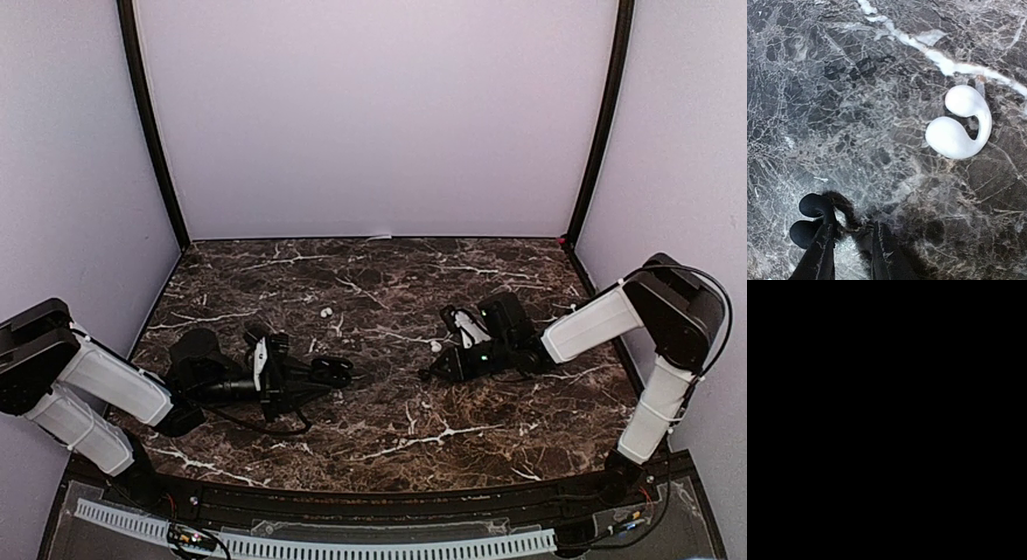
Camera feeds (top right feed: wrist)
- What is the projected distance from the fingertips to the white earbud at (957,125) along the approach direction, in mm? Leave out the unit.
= 9
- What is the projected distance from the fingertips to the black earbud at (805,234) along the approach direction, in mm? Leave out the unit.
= 6
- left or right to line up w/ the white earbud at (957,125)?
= right
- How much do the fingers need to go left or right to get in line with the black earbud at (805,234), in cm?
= 2.2 to the left
